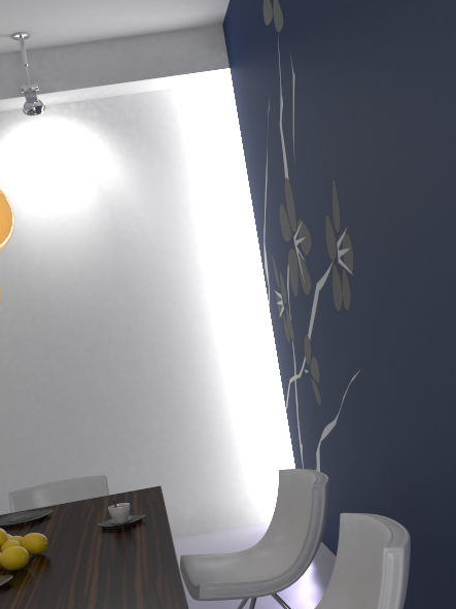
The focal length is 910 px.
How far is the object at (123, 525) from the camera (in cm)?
340.3
